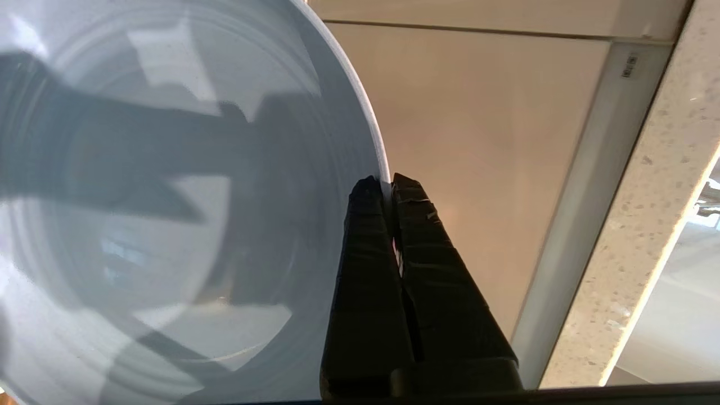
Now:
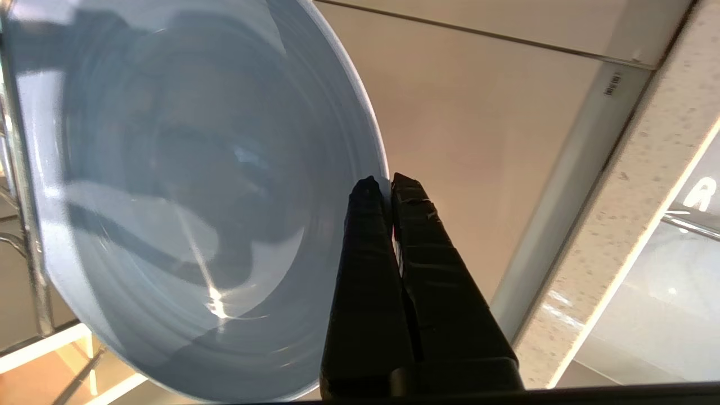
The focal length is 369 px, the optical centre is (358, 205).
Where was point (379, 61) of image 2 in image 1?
[385, 71]
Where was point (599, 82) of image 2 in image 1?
[612, 65]
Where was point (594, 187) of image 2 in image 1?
[616, 176]
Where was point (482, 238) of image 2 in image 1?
[502, 240]
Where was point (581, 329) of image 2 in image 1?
[621, 333]
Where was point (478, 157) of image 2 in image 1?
[489, 156]
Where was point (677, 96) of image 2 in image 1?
[697, 68]
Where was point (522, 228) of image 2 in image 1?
[543, 226]
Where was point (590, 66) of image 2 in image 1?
[598, 49]
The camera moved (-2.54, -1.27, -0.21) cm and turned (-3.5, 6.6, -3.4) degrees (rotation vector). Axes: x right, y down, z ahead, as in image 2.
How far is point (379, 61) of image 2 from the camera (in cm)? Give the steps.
Same point in image 1: (385, 71)
Lens distortion: small
Without the rotation = (385, 71) rotated by (3.5, -6.6, 3.4) degrees = (351, 46)
Shift in x = 351 − 379 = -28 px
Pixels from centre = 351 − 358 = -7 px
Depth = (focal length × move right − pixels from centre × move ahead) ÷ shift = (369 × (-2.54) − (-7) × (-0.21)) ÷ (-28) = (-937.26 − 1.47) ÷ (-28) = -938.73 ÷ (-28) = 33.5 cm
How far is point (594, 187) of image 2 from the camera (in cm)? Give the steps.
Same point in image 1: (616, 176)
Lens distortion: small
Without the rotation = (616, 176) rotated by (3.5, -6.6, 3.4) degrees = (560, 169)
Shift in x = 560 − 594 = -34 px
Pixels from centre = 560 − 358 = 202 px
Depth = (focal length × move right − pixels from centre × move ahead) ÷ shift = (369 × (-2.54) − 202 × (-0.21)) ÷ (-34) = (-937.26 − (-42.42)) ÷ (-34) = -894.84 ÷ (-34) = 26.3 cm
